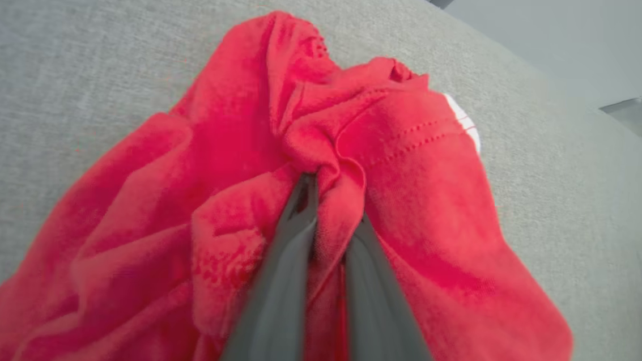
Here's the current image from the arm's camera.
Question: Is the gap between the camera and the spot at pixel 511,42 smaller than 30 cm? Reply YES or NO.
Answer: NO

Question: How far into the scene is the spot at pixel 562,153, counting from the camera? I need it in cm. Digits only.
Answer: 22.5

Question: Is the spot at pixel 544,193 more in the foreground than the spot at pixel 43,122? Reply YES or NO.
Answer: NO

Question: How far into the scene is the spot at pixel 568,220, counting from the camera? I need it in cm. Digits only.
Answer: 20.9

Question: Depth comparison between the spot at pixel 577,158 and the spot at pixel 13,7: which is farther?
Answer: spot at pixel 577,158

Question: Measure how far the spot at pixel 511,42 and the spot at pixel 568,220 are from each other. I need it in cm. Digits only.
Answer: 60.4

